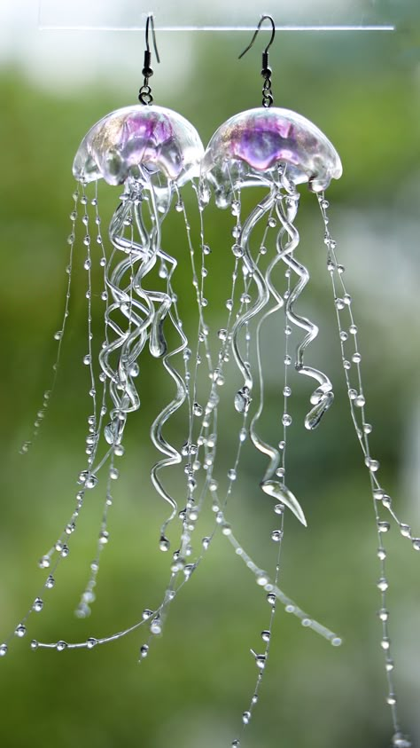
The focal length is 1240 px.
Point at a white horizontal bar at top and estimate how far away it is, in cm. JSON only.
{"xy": [216, 28], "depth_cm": 26.9}
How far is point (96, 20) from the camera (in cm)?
27.0
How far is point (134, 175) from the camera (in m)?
0.223
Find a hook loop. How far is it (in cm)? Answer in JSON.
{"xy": [265, 61], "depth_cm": 23.3}
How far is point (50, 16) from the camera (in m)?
0.270
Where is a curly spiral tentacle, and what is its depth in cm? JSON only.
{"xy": [299, 320], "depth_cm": 22.7}
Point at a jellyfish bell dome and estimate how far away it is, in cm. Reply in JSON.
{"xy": [268, 151], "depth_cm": 21.4}
